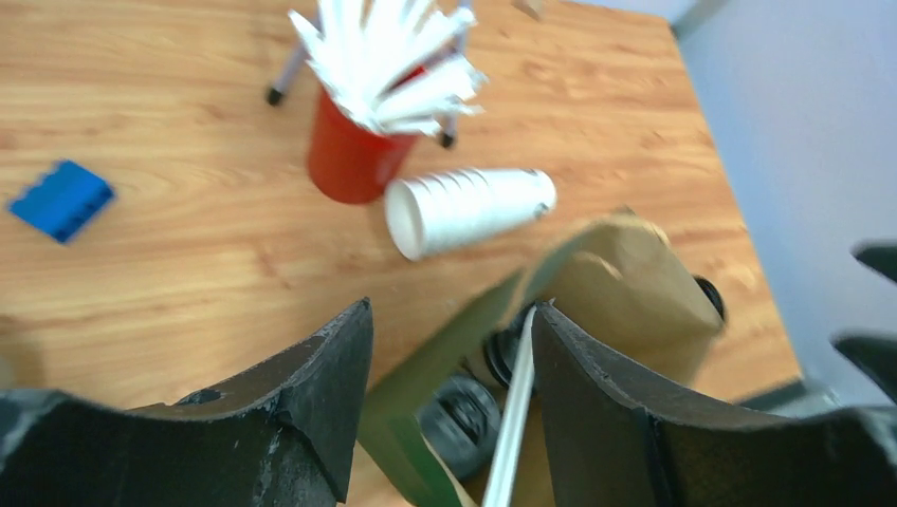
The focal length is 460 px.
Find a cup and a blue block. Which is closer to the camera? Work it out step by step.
Cup: pixel (453, 208), depth ≈ 48.4 cm
Blue block: pixel (63, 201), depth ≈ 39.6 cm
Depths: 39.6 < 48.4
Answer: blue block
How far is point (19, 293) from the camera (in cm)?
39.2
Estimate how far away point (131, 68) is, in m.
0.482
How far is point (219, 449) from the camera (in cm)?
5.0
